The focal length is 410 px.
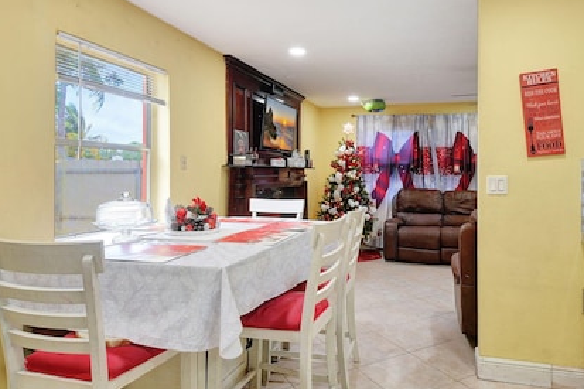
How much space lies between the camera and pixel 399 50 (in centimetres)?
374

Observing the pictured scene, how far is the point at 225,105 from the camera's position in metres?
4.20

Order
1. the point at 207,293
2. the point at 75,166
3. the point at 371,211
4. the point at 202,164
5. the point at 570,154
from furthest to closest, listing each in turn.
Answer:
the point at 371,211, the point at 202,164, the point at 75,166, the point at 570,154, the point at 207,293

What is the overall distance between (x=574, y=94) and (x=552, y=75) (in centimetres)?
17

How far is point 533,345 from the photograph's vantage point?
240cm

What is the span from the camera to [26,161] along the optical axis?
230 centimetres

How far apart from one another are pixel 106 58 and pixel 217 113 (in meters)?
1.30

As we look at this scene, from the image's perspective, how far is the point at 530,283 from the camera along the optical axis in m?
2.38

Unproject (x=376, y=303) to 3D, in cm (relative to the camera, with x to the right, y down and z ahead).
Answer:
(83, 104, 402)

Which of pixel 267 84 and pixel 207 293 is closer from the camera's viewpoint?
pixel 207 293

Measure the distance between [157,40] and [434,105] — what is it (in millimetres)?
4694

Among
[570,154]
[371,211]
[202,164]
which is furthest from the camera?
[371,211]

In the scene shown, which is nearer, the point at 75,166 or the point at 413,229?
the point at 75,166

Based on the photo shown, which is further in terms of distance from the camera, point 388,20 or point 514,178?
point 388,20

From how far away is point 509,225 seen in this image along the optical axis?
7.90ft

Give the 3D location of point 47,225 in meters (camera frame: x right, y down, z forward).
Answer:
(-1.31, 0.16, 2.43)

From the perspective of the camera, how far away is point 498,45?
2.35m

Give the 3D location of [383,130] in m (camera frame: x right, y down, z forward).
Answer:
(1.55, -1.07, 6.74)

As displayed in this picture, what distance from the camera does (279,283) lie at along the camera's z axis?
2.03 m

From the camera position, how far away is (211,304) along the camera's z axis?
1593mm

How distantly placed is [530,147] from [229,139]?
2820 millimetres

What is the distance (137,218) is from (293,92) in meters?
3.68

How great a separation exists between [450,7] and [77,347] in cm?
282
